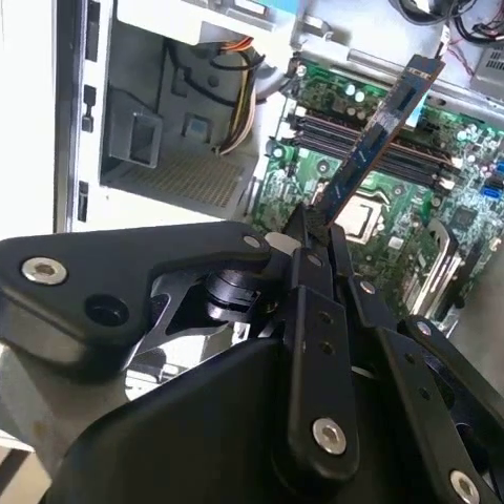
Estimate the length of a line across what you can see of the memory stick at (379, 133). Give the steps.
True span ≈ 6.5 cm
Opposite edges: (324, 214), (430, 59)
Span in pixels = √((430 - 324)² + (214 - 59)²) = 188 px
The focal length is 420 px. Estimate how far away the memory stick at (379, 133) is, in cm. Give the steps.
Distance from the camera = focal length · true span / span in pixels = 420 · 6.5 / 188 = 14.5 cm
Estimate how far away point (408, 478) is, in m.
0.068
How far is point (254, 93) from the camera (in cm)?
35.9
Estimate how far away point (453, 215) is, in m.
0.404
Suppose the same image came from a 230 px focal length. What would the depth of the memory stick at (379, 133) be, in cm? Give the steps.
Distance from the camera = focal length · true span / span in pixels = 230 · 6.5 / 188 = 8.0 cm
